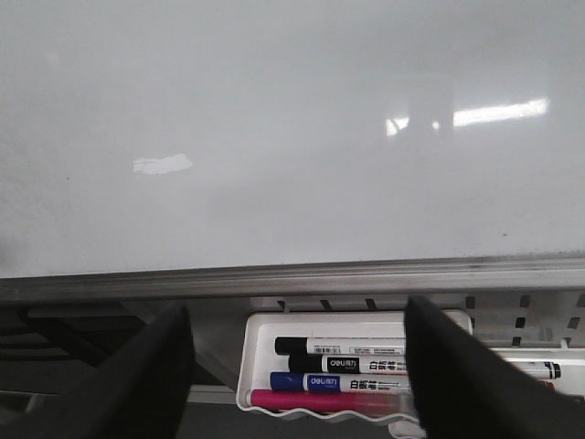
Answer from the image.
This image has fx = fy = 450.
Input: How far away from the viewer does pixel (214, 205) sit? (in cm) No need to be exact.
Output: Roughly 28 cm
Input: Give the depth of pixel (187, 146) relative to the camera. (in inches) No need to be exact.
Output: Roughly 11 in
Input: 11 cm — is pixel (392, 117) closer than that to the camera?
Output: Nope
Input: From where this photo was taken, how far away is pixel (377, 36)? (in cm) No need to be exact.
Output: Roughly 23 cm
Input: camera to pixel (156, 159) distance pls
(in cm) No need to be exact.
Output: Roughly 28 cm
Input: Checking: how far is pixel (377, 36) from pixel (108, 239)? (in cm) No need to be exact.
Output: Roughly 22 cm
